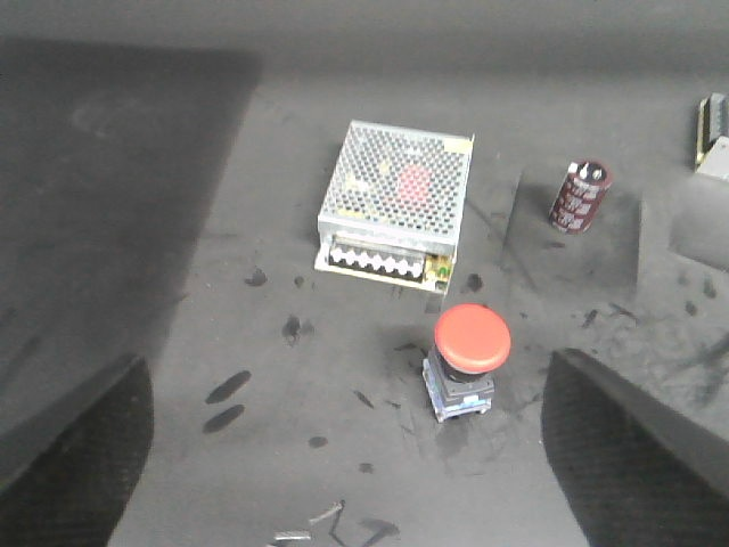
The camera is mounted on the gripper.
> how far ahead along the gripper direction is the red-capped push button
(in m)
0.154 meters.
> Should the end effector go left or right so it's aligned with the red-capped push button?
Right.
